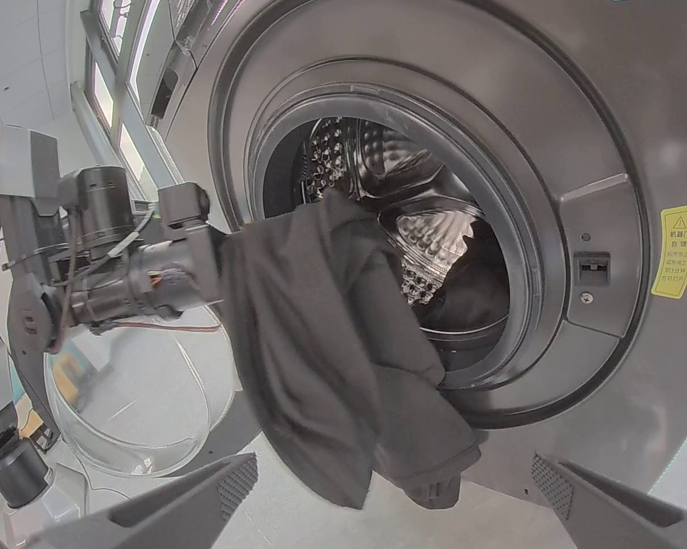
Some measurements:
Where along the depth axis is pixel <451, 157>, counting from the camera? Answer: 16.2 centimetres
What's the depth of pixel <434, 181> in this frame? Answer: 48.9 centimetres
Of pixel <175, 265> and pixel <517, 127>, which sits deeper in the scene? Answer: Pixel <175, 265>
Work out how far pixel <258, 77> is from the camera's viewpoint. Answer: 22.1 centimetres
